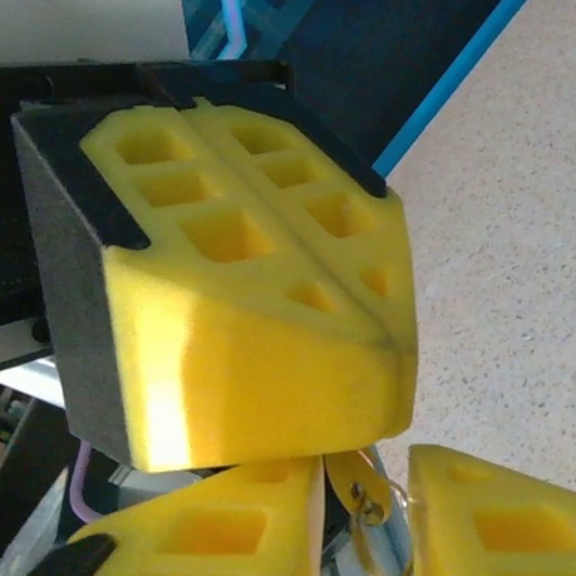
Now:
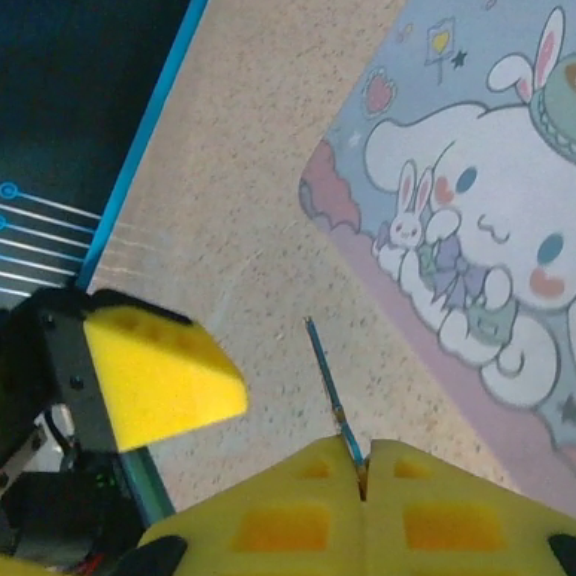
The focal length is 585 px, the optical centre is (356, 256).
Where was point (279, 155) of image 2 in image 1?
[551, 186]
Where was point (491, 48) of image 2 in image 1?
out of view
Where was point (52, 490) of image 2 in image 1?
hidden
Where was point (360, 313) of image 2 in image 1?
out of view
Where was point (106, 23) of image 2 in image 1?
[392, 52]
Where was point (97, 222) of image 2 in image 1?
hidden
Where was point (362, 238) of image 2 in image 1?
out of view
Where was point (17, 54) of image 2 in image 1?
[317, 63]
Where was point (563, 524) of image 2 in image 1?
on the gripper
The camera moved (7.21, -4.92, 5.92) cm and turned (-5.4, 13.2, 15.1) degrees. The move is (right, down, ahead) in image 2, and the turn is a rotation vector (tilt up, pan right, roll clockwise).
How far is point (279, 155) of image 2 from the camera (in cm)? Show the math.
Match in image 1: (551, 186)
Lens distortion: small
With the camera's turn undone = (551, 186) rotated by (5.4, -13.2, -15.1) degrees = (382, 104)
Disparity in x = 382 - 279 = 103 px
Pixels from centre = 382 - 356 = 26 px
Depth = (focal length * move right - pixels from centre * move ahead) / disparity = (585 * 7.21 - 26 * 5.92) / 103 = (4217.85 - 153.92) / 103 = 4063.93 / 103 = 39.5 cm
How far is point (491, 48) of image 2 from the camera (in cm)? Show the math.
Match in image 1: out of view, so can't triangulate
Estimated depth: about 16.7 cm
